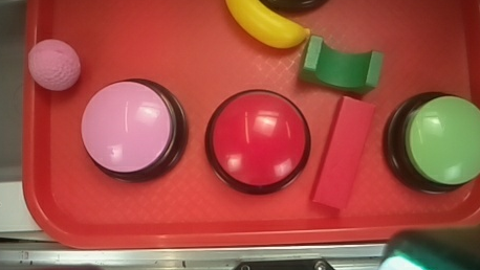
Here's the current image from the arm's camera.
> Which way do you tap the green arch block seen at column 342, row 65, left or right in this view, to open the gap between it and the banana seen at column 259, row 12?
right
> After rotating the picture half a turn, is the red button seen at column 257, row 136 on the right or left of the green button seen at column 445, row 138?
right
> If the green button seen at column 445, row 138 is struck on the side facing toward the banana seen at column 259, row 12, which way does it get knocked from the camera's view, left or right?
right
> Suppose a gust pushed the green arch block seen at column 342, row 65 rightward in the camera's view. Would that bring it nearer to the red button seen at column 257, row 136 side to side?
no
